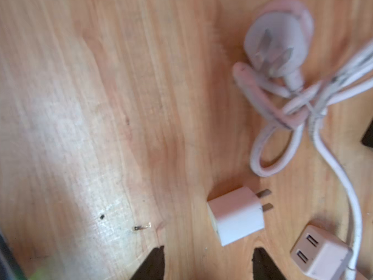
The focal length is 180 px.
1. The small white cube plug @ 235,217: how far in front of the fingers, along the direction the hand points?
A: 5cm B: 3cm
B
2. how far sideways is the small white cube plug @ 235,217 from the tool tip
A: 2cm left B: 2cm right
B
